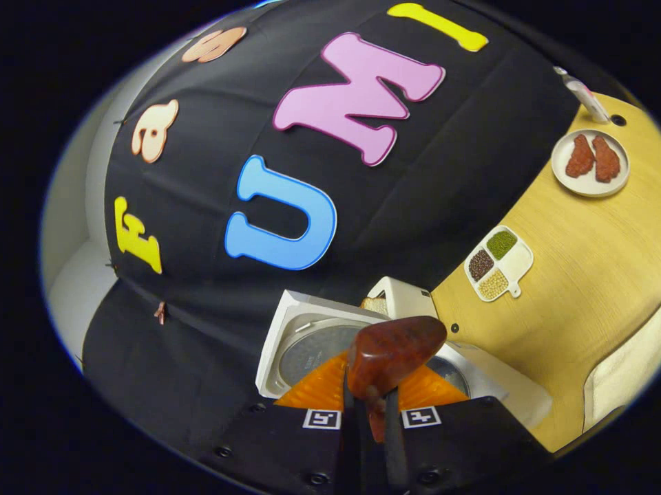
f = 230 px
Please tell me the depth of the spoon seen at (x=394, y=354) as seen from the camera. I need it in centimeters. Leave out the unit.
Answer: 7
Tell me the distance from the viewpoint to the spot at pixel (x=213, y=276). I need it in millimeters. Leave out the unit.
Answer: 630
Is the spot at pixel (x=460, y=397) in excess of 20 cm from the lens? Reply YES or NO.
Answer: NO
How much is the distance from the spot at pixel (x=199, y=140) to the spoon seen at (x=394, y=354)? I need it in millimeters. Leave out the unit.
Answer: 675
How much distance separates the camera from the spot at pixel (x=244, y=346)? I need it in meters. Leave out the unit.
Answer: 0.74
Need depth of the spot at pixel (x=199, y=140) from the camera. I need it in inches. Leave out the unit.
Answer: 18
